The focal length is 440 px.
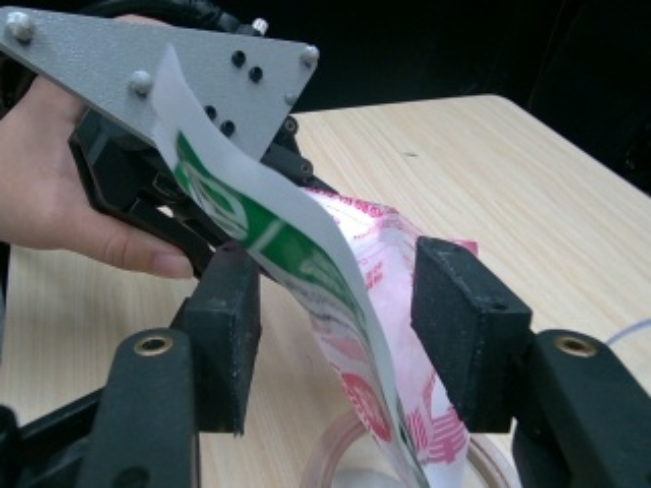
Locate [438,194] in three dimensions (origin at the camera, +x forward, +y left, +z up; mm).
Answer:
(437, -109, 48)

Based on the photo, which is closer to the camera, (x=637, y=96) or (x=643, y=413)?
(x=643, y=413)

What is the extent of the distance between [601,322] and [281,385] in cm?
24.8

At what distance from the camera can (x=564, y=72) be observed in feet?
4.536

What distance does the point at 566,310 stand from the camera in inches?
13.76

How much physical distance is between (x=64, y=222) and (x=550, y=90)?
61.16 inches

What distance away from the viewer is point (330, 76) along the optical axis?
1261mm

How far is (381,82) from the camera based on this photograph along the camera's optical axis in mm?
1426

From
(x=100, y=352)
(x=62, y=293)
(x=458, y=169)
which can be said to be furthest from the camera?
(x=458, y=169)

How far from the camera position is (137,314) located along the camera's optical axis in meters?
0.292

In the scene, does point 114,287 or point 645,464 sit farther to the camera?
point 114,287

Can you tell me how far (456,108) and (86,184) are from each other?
0.508 metres

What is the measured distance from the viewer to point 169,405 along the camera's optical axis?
0.054 m

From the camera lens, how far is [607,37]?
1309mm

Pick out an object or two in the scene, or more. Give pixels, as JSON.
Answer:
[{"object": "clear round cup", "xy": [348, 448]}]

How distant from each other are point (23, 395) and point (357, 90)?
129.7 cm

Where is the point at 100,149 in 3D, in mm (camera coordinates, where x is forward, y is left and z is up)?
(155, 81, 34)

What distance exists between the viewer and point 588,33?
1.325 meters
